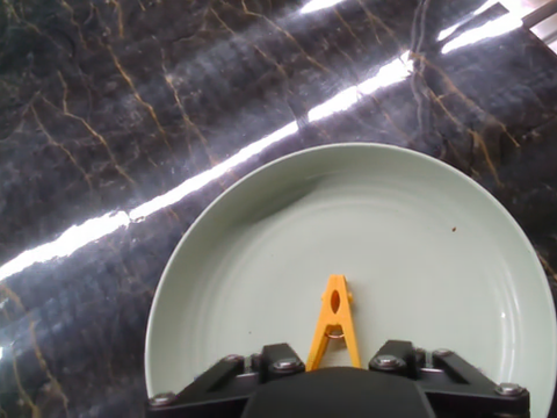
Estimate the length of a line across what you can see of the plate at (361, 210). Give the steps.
Real size ≈ 19.1 cm
Edge pixels: (167, 264), (546, 285)
Size in pixels = √((546 − 167)² + (285 − 264)²) = 380 px
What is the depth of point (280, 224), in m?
0.304
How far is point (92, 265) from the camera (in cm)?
31.8
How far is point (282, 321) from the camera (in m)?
0.284
